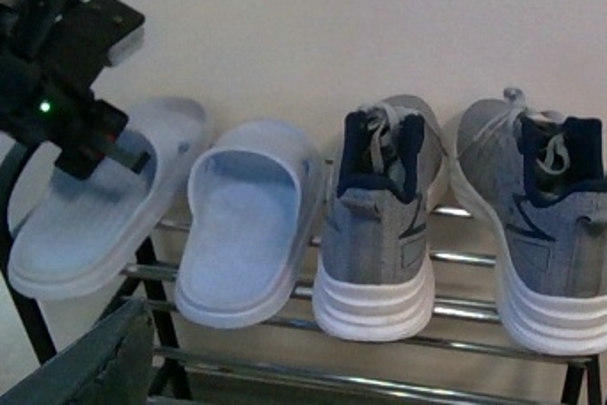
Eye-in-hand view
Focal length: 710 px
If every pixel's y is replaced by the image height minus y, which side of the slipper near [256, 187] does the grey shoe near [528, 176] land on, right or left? Right
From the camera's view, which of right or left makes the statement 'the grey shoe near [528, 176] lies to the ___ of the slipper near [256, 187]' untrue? Left
